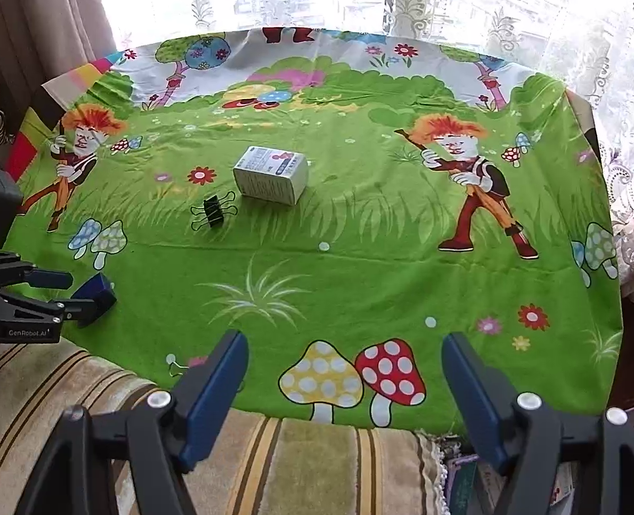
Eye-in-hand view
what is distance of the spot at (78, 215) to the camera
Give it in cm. Estimated at 36.3 centimeters.
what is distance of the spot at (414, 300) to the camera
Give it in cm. Estimated at 28.1 centimeters.
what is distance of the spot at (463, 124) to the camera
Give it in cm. Estimated at 43.3 centimeters.
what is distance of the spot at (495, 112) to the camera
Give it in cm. Estimated at 44.0 centimeters.
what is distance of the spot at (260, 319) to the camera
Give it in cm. Estimated at 27.9 centimeters.
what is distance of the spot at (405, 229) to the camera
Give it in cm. Estimated at 32.5 centimeters.
